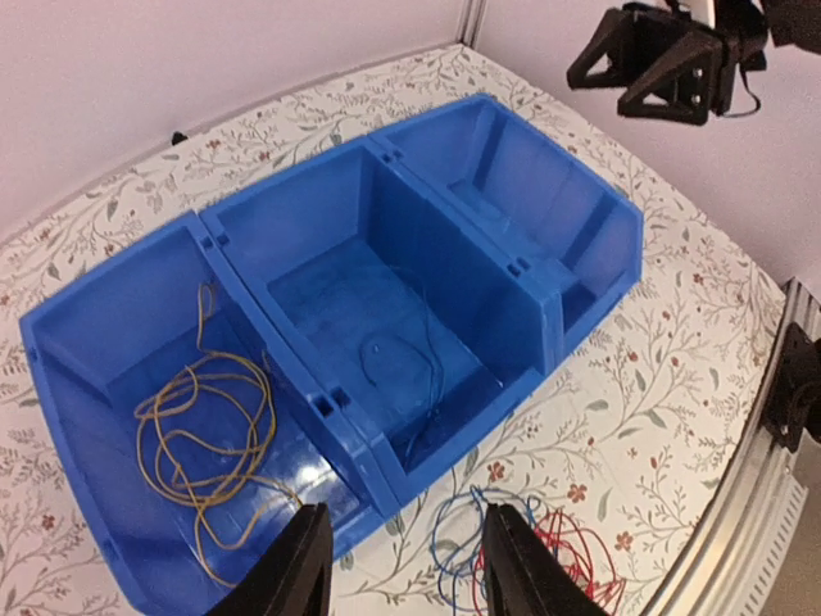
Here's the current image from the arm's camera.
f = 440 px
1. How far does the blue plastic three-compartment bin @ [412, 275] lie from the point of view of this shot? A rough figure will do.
39 centimeters.
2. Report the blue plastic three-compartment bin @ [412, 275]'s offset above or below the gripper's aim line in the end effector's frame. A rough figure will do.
6 centimeters down.
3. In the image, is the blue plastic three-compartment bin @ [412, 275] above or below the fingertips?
Above.
